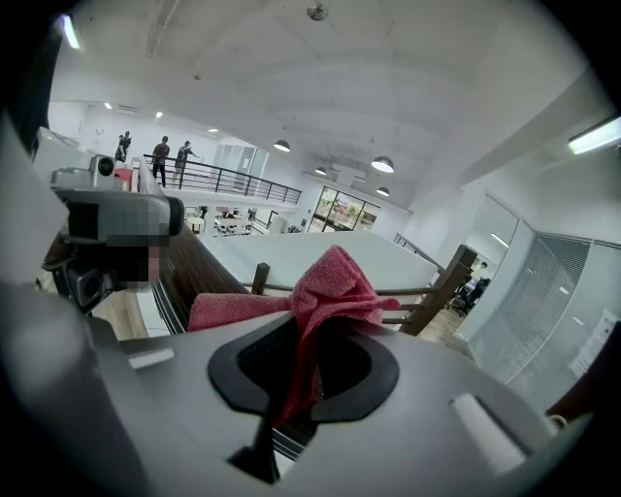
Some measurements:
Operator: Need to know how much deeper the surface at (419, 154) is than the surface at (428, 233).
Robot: 45 cm.
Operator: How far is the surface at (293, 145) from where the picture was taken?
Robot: 494 cm.
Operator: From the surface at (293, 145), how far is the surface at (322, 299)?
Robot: 616 cm.
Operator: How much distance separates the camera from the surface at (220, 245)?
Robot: 250 cm.
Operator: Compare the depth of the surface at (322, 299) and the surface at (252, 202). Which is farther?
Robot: The surface at (252, 202).
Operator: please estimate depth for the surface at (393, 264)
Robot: 121 cm.
